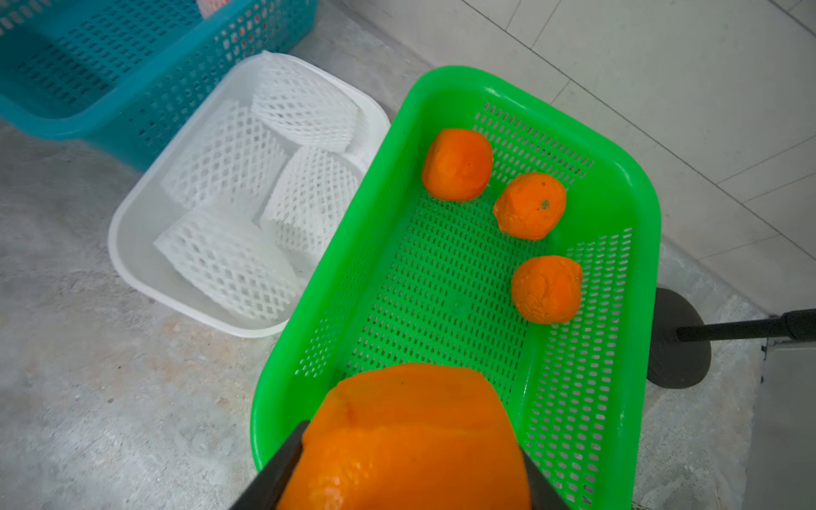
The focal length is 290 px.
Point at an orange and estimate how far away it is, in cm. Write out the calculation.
Location: (457, 167)
Edges: (425, 158), (490, 171)
Size in the image = √((490 - 425)² + (171 - 158)²) = 66 px
True size ≈ 6.9 cm
Distance from the camera = focal length × true size / size in the image = 290 × 6.9 / 66 = 30.3 cm
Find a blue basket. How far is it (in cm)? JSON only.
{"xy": [111, 69], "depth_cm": 31.7}
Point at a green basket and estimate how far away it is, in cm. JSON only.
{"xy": [406, 296], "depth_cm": 31.3}
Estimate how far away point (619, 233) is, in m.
0.295
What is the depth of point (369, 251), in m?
0.265
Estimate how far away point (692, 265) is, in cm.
40.3
